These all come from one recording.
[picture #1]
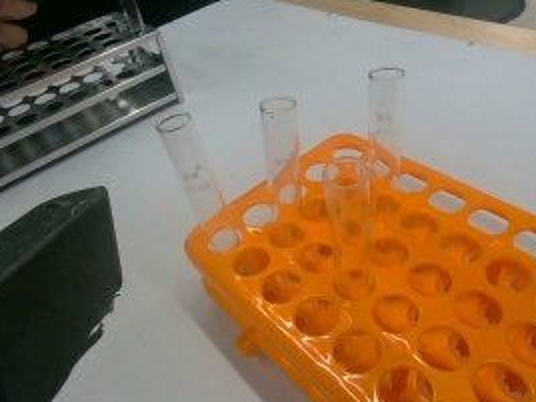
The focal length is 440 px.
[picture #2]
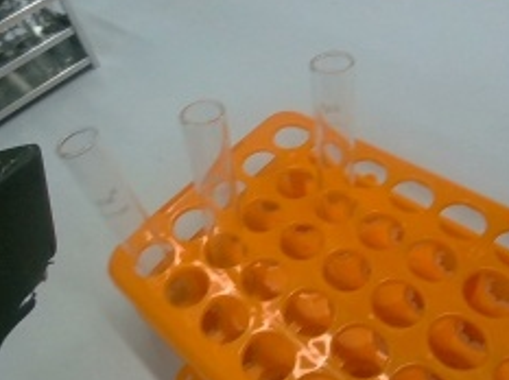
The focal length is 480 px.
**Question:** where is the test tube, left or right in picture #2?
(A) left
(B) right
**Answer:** B

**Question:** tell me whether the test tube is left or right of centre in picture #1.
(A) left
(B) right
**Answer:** A

